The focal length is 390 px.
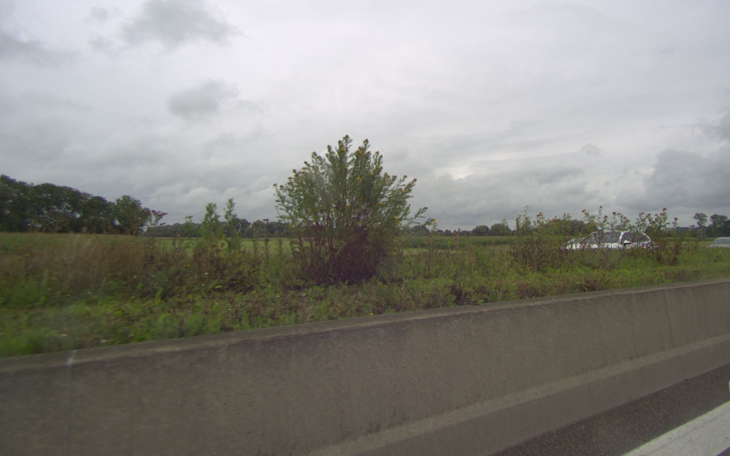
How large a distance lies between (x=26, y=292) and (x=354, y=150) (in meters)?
3.13

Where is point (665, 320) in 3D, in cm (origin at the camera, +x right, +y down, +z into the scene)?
(318, 94, 404)

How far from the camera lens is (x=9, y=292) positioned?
2.94m

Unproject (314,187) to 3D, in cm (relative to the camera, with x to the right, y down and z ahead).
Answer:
(-55, -44, 428)

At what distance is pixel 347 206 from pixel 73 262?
240 cm

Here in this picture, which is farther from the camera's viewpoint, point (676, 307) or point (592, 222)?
point (592, 222)

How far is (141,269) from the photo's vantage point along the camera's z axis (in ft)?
11.9

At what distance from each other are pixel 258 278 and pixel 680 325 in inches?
180

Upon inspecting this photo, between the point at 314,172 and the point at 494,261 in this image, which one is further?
the point at 494,261

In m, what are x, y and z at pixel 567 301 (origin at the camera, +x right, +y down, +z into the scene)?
(1.74, 0.60, 3.28)

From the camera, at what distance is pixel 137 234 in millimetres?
4084

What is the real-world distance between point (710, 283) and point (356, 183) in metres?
4.46

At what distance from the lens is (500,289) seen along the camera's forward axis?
352 centimetres

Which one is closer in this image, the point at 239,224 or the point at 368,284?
the point at 368,284

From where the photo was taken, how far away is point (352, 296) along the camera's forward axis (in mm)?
3487

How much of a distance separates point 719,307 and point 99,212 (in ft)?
23.8

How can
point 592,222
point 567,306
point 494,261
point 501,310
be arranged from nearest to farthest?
1. point 501,310
2. point 567,306
3. point 494,261
4. point 592,222

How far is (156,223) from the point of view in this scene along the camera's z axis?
366 centimetres

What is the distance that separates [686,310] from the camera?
4.26 metres

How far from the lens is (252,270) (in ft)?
13.8

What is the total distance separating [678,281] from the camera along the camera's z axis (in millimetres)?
4343

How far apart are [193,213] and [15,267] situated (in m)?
1.50

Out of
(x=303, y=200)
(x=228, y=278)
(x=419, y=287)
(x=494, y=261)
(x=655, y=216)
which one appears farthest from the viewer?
(x=655, y=216)
